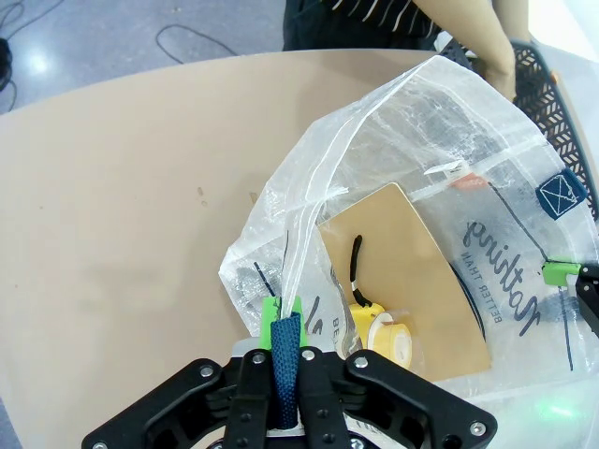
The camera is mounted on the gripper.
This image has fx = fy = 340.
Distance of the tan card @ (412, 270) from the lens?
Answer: 22.3 cm
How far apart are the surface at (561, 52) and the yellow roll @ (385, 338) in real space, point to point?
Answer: 108.0 cm
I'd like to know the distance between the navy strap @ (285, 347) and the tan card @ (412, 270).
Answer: 13.5 cm
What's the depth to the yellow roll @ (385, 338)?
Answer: 22.9 cm
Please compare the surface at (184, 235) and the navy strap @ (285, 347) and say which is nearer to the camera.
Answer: The navy strap @ (285, 347)
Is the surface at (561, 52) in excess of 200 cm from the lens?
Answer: No
